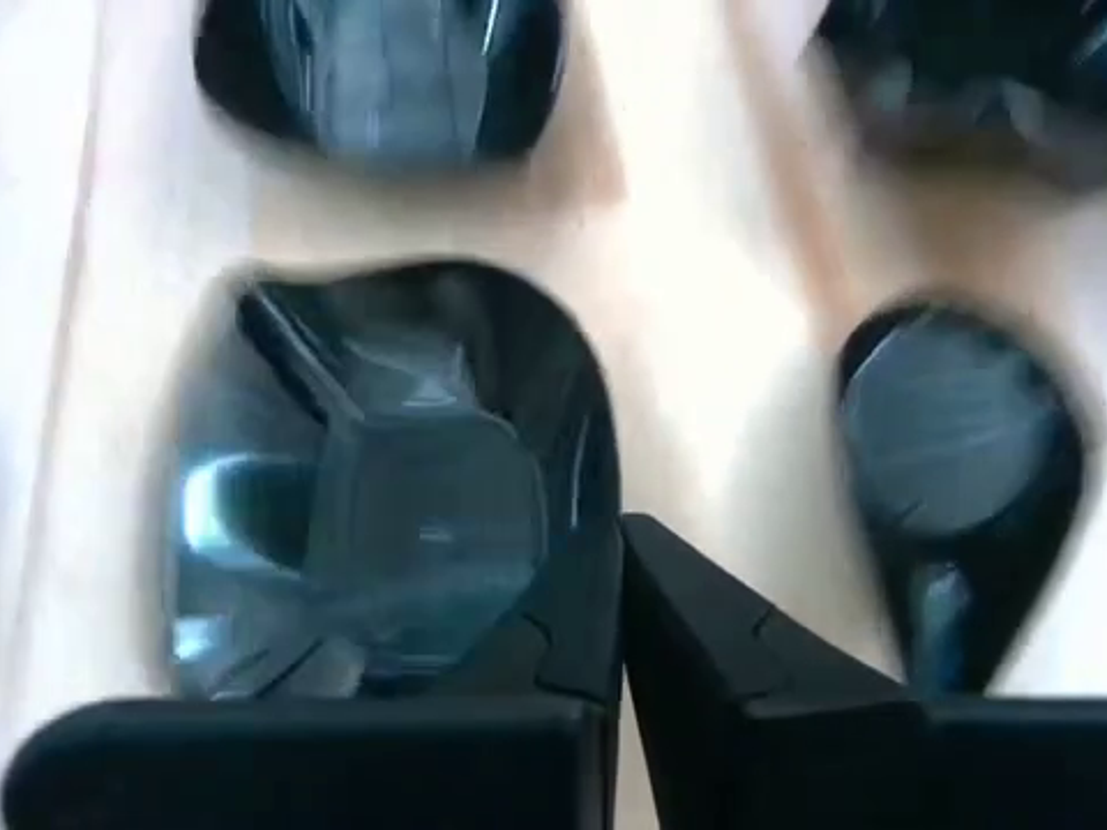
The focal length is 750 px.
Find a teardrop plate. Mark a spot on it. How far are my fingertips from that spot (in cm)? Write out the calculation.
Where the fingertips would meet: at (623, 552), depth ~ 11.0 cm
Teardrop plate: at (958, 471), depth ~ 14.1 cm
Forward = object depth - fingertip depth = 14.1 - 11.0 = 3.1 cm
Right of the fingertips ~ 6.6 cm
Down from the fingertips ~ -1.0 cm
Distance = sqrt(forward**2 + right**2 + down**2) = sqrt(3.1**2 + 6.6**2 + (-1.0)**2) = 7.4 cm
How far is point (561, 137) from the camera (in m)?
0.187
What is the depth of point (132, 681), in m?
0.137
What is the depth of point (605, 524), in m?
0.102
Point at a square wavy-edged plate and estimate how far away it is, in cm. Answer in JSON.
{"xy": [388, 499], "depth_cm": 14.5}
